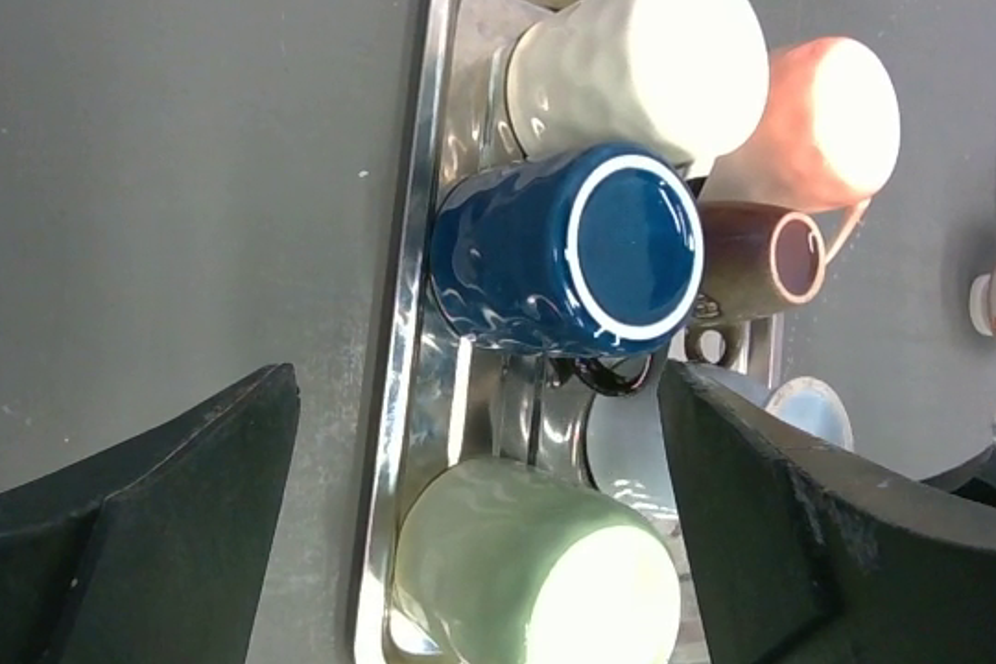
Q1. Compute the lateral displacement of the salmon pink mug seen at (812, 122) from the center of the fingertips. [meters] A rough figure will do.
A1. For the salmon pink mug seen at (812, 122): 0.15 meters to the right.

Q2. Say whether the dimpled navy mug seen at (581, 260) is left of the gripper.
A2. no

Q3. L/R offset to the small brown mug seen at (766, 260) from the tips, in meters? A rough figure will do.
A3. 0.13 meters to the right or so.

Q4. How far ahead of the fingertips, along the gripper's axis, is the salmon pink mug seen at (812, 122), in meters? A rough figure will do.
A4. Looks like 0.19 meters.

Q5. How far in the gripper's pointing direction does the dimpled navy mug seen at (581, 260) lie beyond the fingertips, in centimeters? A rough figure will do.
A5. 9 centimeters ahead.

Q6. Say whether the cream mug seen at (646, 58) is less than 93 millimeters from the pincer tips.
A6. no

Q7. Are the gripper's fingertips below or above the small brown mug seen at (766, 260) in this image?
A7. In the image, the gripper's fingertips are below the small brown mug seen at (766, 260).

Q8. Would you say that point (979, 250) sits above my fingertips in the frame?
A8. Yes.

